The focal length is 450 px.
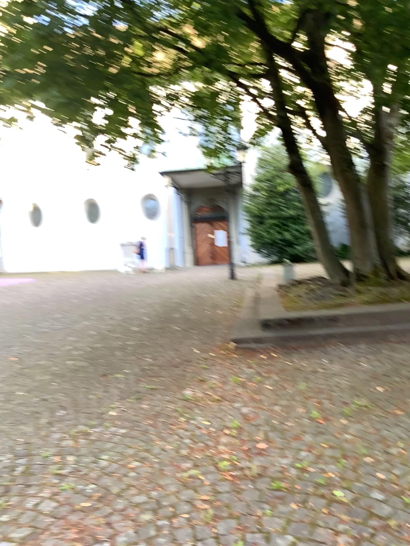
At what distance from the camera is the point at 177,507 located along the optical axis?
7.15ft

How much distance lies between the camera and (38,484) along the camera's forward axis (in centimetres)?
254

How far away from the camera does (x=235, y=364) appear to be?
458cm

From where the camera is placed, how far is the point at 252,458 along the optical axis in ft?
8.61

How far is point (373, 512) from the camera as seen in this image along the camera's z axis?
2016 mm

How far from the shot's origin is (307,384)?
12.5 ft

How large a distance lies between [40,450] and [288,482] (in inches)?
64.0

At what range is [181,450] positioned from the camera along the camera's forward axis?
2811 mm

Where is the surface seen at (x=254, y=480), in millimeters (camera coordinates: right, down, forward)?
(264, 1124, 2393)

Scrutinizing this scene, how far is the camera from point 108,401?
3756 mm

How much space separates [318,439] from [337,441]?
0.11m

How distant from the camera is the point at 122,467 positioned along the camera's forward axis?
8.70 ft

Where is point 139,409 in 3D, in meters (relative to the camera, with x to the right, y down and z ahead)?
(-0.51, 1.11, 3.53)

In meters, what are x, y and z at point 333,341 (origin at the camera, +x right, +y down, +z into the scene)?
(1.41, 0.81, 4.96)
